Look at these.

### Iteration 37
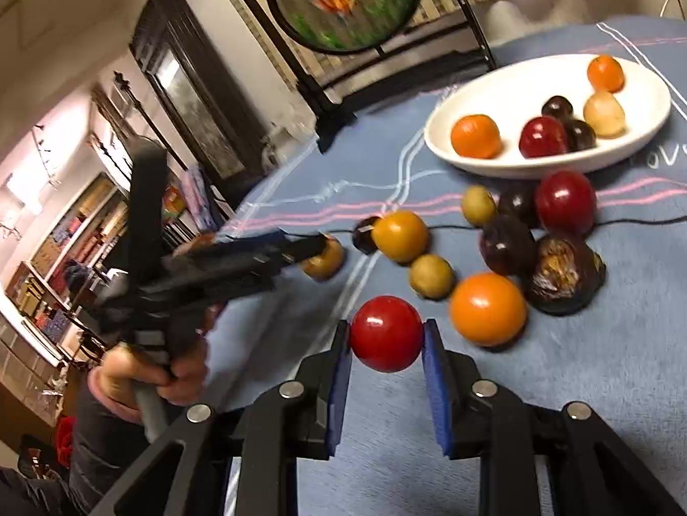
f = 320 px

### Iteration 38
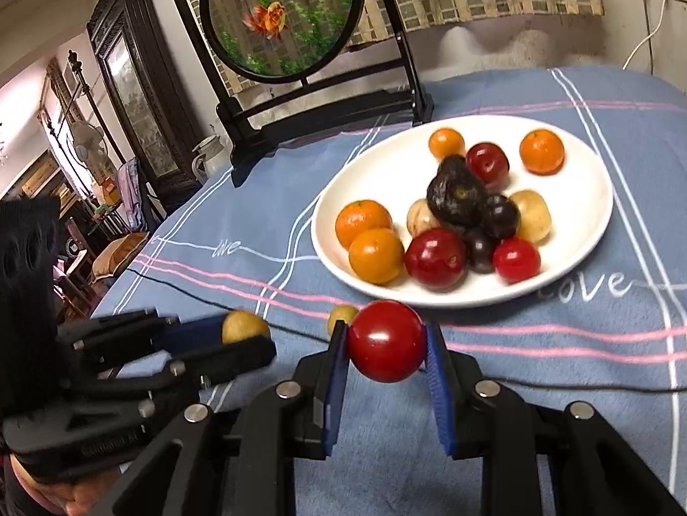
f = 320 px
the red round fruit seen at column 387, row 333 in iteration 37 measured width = 27mm
